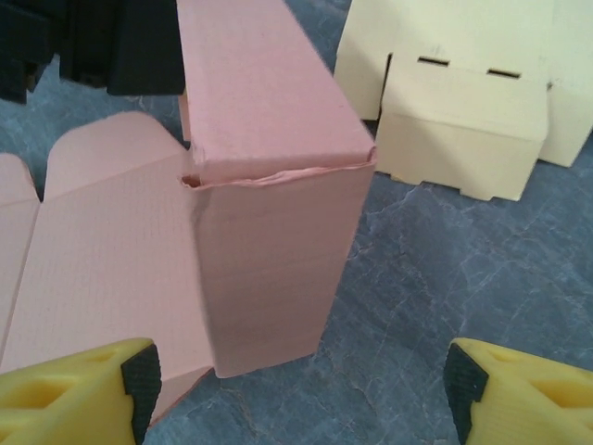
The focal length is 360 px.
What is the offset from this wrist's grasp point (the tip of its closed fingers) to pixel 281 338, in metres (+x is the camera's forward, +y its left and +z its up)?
(0.031, 0.007, -0.006)

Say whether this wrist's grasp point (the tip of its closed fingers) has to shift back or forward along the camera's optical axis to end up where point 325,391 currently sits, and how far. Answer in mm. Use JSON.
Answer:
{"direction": "forward", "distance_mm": 103}

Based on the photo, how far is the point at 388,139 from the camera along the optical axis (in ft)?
0.754

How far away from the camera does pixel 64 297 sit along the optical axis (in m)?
0.193

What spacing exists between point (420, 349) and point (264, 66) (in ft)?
0.575

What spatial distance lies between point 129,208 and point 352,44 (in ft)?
0.609

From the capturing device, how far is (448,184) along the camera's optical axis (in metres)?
0.233

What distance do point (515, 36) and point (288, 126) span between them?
242mm

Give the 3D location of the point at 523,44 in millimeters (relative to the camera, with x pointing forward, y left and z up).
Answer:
(238, -148, 117)

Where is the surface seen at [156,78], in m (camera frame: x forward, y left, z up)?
(0.173, 0.069, 0.068)

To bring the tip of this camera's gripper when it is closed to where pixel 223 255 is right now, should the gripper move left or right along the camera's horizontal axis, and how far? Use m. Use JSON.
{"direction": "left", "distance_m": 0.018}

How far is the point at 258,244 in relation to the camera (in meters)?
0.084

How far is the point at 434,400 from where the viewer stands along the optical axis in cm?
19.5

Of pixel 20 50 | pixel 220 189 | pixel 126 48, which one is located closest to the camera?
pixel 220 189

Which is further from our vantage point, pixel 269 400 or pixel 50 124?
pixel 50 124

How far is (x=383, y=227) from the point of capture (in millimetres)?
229

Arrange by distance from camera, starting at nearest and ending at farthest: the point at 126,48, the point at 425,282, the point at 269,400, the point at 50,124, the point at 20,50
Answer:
the point at 20,50, the point at 126,48, the point at 269,400, the point at 425,282, the point at 50,124

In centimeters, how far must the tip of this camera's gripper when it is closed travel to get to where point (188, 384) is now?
8.1

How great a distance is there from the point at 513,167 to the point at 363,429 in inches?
6.92

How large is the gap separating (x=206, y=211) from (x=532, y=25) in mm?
278

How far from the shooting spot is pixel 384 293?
0.704 ft

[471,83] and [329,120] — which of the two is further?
[471,83]

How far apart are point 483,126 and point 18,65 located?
0.232m

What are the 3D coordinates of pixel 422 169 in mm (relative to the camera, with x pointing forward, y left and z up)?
(233, -79, 32)

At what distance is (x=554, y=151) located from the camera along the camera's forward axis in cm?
23.9

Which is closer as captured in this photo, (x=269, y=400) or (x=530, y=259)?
(x=269, y=400)

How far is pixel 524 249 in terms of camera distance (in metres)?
0.223
